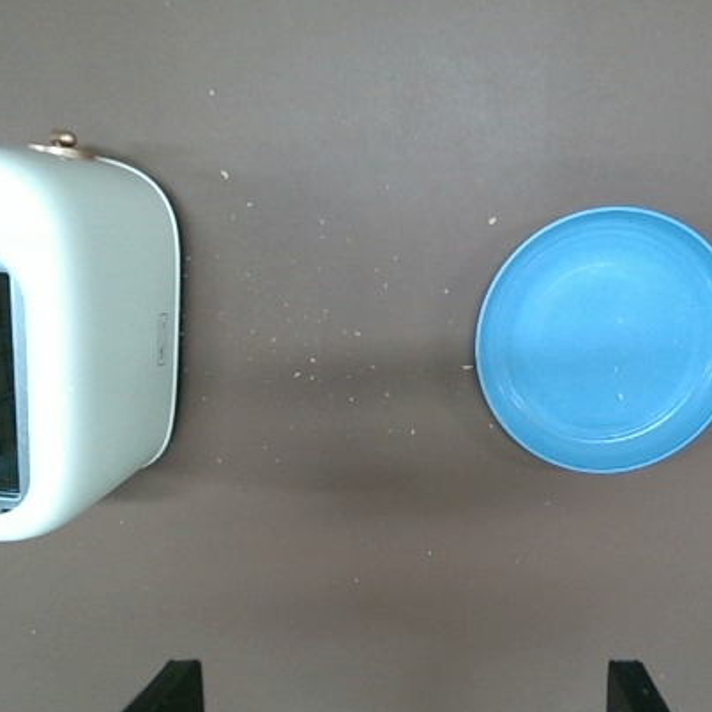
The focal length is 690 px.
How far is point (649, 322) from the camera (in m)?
0.522
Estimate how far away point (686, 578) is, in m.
0.589
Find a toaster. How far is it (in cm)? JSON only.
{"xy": [30, 265], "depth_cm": 35.3}
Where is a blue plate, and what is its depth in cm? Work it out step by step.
Pixel: (612, 318)
Endpoints: (513, 437), (705, 244)
Span in the image = √((705 - 513)² + (437 - 244)²) = 272 px
Actual span ≈ 19.9 cm
Depth = focal length · actual span / span in the image = 690 · 19.9 / 272 = 50.5 cm
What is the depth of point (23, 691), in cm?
61.7
